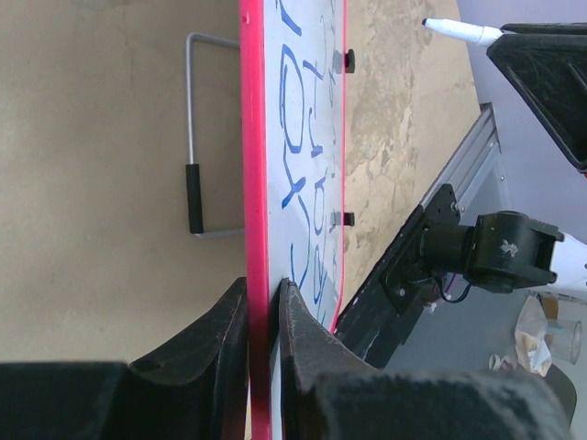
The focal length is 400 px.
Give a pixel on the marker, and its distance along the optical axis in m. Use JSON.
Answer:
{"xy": [460, 31], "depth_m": 0.207}

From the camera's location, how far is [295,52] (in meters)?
0.16

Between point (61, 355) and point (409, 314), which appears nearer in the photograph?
point (61, 355)

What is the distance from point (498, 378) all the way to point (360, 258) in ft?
1.39

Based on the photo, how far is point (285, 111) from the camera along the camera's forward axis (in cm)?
14.0

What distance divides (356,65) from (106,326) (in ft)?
1.13

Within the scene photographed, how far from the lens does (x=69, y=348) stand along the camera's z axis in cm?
24.6

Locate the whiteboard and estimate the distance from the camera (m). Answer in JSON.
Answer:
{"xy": [300, 137], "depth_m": 0.165}

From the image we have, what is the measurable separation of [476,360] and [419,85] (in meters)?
0.49

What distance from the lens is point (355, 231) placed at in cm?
43.8

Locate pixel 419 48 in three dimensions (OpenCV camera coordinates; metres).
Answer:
(0.162, -0.221, 0.508)

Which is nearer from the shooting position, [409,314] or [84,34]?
[84,34]

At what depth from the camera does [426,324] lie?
0.56 metres

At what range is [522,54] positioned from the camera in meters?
0.20

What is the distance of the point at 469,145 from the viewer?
625 mm

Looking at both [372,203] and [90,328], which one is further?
[372,203]

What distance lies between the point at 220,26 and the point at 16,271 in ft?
0.74

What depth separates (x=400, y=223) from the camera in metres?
0.51

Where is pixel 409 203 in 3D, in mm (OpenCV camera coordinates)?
(152, -22, 520)
